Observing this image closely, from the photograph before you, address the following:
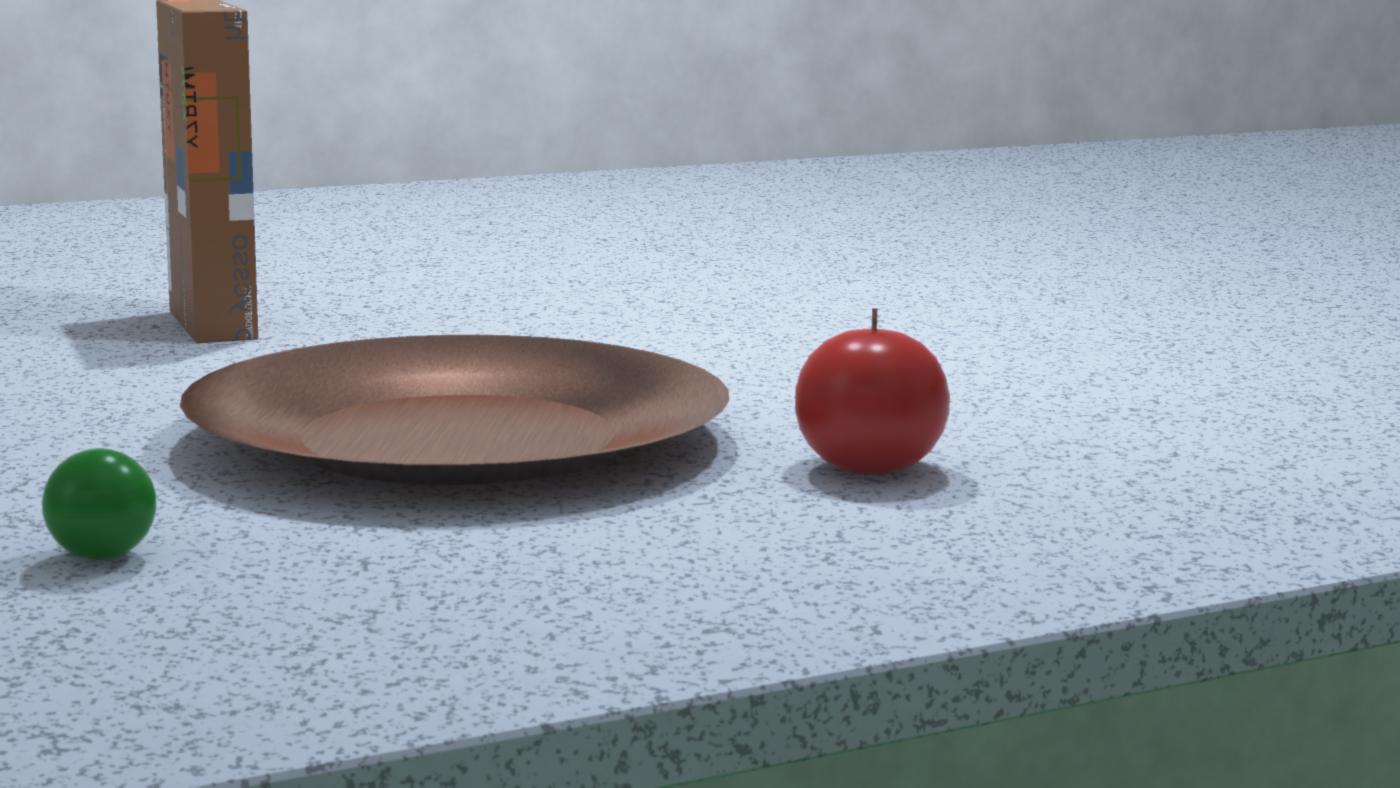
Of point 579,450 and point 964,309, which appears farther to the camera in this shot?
point 964,309

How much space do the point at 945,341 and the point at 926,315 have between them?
7.2 centimetres

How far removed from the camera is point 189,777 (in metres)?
0.67

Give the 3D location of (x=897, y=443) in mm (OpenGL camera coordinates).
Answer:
(85, -21, -974)

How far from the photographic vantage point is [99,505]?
2.779 ft

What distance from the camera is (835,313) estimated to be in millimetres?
1346

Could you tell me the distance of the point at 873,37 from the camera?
2016mm

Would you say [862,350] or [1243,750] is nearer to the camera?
[862,350]

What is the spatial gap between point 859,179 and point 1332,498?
952mm

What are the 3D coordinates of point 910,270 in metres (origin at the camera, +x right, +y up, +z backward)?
(0.139, 0.081, -1.486)

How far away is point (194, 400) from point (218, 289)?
0.22 meters

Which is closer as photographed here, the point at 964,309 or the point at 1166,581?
the point at 1166,581

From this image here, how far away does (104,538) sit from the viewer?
0.85 metres

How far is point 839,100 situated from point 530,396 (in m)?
0.96

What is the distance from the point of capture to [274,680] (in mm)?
747

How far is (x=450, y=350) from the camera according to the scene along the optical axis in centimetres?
115.2

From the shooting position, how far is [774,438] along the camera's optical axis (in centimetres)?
106.1
